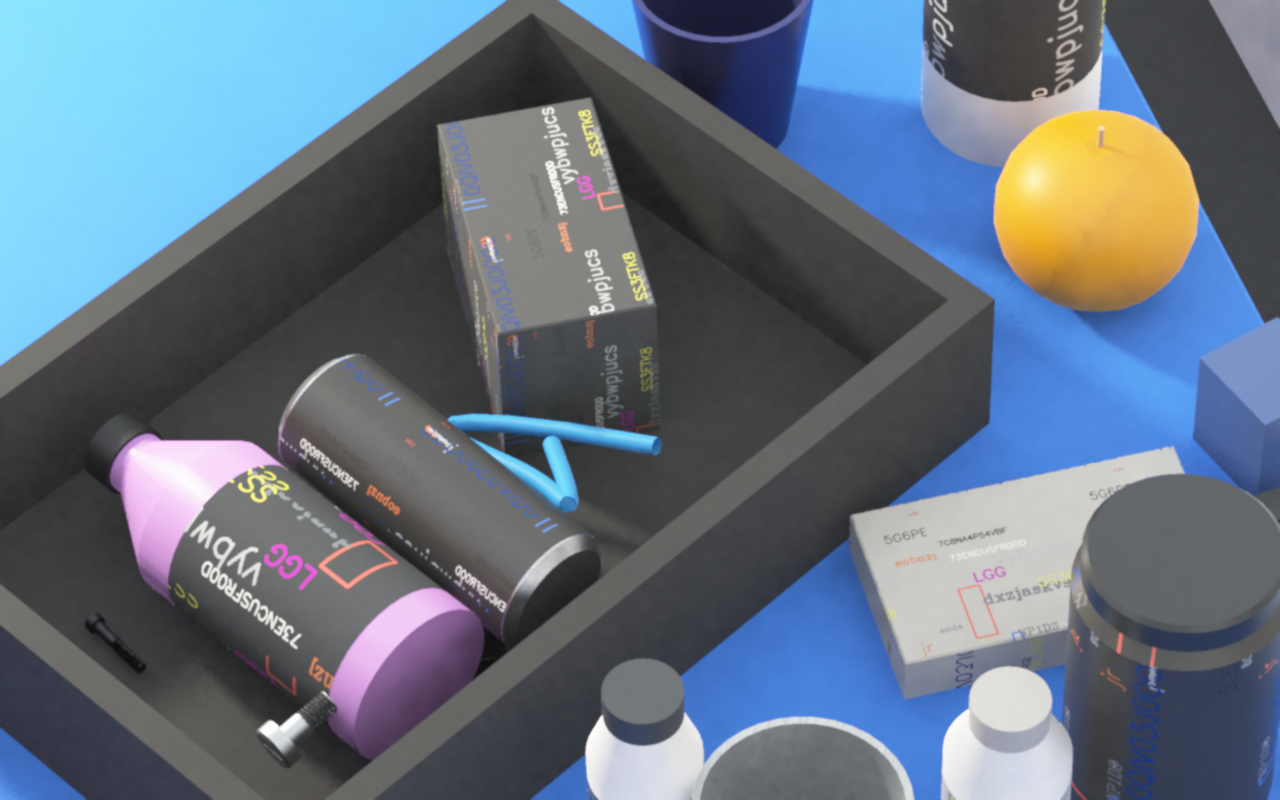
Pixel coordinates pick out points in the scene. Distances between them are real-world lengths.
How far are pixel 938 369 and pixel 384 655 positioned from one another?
0.851 ft

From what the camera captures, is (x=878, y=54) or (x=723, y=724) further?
(x=878, y=54)

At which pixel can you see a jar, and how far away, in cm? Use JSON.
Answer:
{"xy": [1174, 644], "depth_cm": 193.0}

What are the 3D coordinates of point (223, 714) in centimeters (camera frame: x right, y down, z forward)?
(-16.2, 12.2, 207.6)

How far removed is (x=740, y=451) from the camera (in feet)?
7.082

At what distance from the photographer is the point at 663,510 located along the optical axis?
213.9cm

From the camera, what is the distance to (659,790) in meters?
1.947

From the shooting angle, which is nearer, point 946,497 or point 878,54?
point 946,497

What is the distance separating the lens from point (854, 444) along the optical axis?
2.091m

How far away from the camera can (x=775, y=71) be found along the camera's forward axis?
222.1 cm

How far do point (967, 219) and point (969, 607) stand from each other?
22.9 centimetres

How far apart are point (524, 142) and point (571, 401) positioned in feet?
0.362

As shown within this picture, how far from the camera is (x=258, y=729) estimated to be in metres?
2.012

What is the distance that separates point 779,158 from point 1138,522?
28.3 cm

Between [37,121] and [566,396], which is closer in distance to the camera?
[566,396]

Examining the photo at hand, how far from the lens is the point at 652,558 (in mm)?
2030

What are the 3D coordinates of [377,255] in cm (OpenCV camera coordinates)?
(-11.0, -6.0, 223.3)

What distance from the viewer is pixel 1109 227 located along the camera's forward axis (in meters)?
2.152
